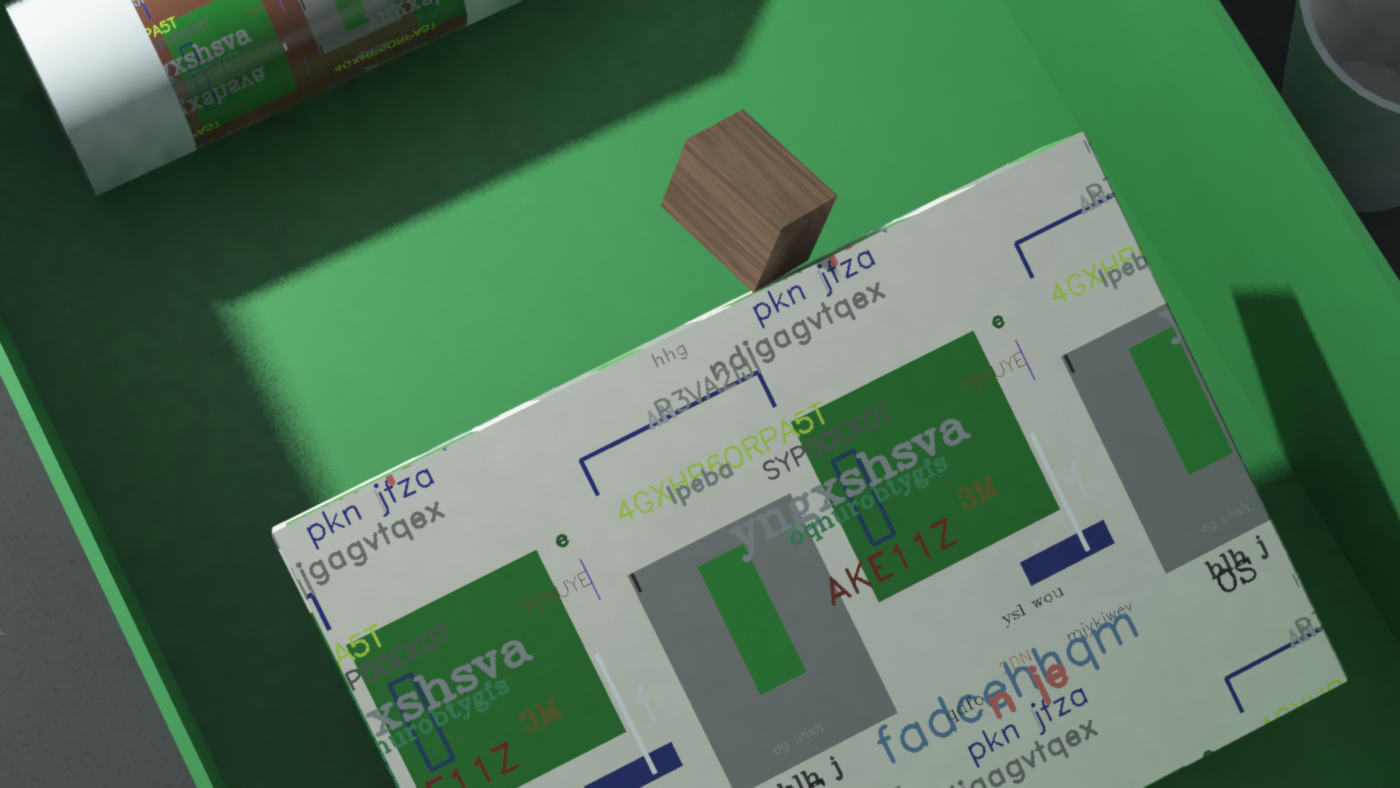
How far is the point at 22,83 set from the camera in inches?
45.49

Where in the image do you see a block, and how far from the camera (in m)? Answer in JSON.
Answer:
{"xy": [748, 200], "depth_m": 0.983}

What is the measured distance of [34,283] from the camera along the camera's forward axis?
1128 millimetres

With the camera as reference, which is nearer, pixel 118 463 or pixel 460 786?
pixel 460 786

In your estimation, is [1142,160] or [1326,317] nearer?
[1326,317]

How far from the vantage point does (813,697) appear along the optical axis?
3.225 ft

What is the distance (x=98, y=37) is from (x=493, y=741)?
299 millimetres

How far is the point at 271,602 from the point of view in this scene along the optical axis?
1089mm

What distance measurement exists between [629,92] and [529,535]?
0.25 m

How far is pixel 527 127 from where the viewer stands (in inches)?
45.39

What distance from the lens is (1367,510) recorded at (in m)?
1.06

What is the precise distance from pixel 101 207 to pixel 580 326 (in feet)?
0.61

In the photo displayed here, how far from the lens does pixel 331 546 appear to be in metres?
0.96

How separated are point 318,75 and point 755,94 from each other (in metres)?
0.17

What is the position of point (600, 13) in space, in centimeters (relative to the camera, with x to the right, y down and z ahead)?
(-3.8, -14.6, 117.0)

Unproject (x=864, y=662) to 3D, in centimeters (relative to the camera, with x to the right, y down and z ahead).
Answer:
(5.3, 8.7, 98.6)

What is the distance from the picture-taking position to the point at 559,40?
116.5cm
